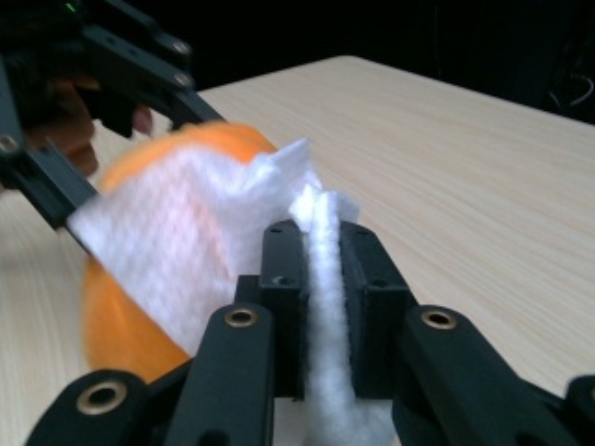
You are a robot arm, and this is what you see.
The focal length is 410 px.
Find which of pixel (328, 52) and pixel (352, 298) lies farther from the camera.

pixel (328, 52)

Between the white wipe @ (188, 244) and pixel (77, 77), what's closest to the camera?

the white wipe @ (188, 244)

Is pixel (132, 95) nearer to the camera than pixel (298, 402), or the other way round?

pixel (298, 402)

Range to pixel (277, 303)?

7.3 cm

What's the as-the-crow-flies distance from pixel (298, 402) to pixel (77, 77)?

17.0 cm

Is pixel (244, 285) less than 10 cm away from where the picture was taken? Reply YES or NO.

YES

